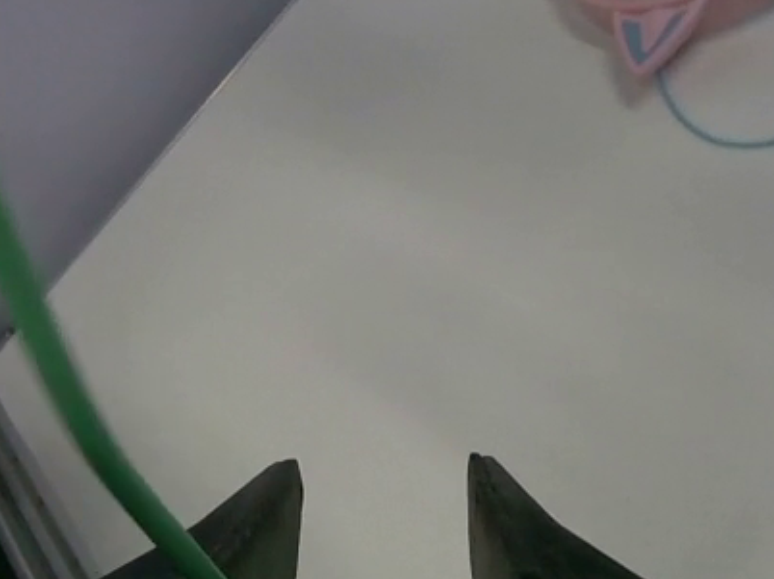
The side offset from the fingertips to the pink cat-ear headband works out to 0.14 meters right.
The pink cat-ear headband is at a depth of 0.39 meters.
